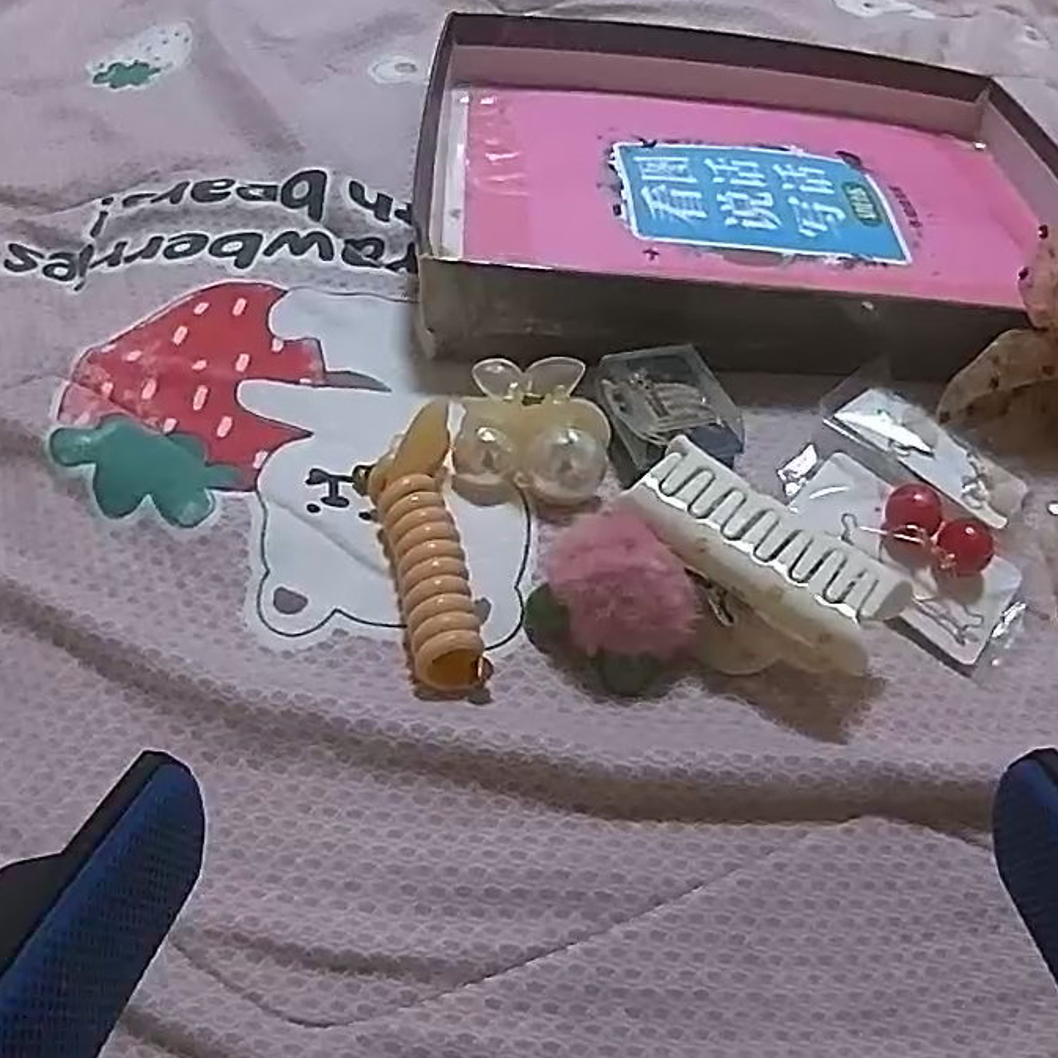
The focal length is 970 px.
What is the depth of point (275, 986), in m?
0.177
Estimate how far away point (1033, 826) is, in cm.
9.9
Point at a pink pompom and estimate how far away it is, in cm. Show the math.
Position in the image: (621, 585)
Edge pixels: (589, 517), (655, 660)
Size in pixels = sqrt((655 - 589)^2 + (660 - 517)^2) = 157 px
Actual size ≈ 3.8 cm
Depth = focal length * actual size / size in pixels = 970 * 3.8 / 157 = 23.5 cm
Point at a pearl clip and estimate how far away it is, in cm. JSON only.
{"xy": [530, 444], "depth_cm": 27.2}
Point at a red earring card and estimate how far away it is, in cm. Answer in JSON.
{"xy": [936, 554], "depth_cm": 26.5}
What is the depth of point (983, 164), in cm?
47.7
